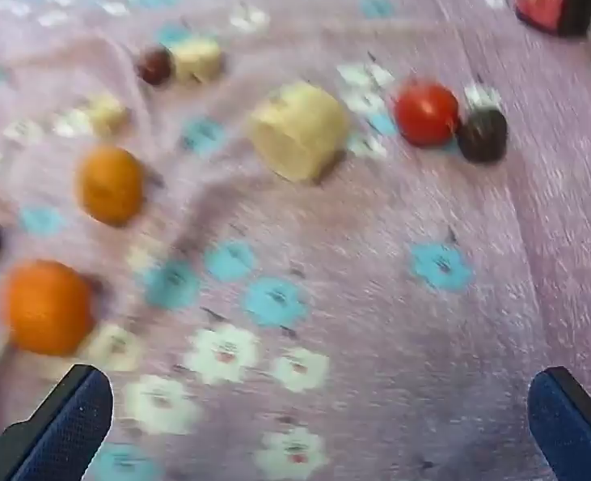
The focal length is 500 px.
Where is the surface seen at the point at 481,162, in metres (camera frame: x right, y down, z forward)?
(0.083, -0.035, 0.209)

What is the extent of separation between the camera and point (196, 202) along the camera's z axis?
0.674ft

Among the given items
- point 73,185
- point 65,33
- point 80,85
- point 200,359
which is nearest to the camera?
point 200,359

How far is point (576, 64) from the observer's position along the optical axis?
0.845 ft

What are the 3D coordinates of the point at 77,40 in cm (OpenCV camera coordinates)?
(-15.4, -13.7, 30.3)

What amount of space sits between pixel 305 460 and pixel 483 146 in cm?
14.6

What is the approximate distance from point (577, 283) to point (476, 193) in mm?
58

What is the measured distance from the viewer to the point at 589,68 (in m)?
0.255

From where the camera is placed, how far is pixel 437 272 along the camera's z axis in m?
0.181

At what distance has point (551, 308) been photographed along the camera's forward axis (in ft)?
0.545

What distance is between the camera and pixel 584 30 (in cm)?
27.2

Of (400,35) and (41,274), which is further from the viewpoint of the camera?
(400,35)

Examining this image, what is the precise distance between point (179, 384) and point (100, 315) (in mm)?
42

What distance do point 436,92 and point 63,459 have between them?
196mm

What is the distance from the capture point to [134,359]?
16.8cm

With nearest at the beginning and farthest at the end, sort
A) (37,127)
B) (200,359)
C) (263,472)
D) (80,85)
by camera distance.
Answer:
(263,472) → (200,359) → (37,127) → (80,85)

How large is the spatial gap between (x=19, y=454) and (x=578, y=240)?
0.665 feet

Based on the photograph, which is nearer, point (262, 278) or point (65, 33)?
point (262, 278)

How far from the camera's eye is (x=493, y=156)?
0.675 feet

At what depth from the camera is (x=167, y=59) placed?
25.6 centimetres

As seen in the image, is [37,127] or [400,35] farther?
[400,35]

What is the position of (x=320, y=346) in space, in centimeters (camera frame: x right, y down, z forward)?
(0.8, 3.6, 16.7)

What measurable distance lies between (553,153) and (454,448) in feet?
0.486
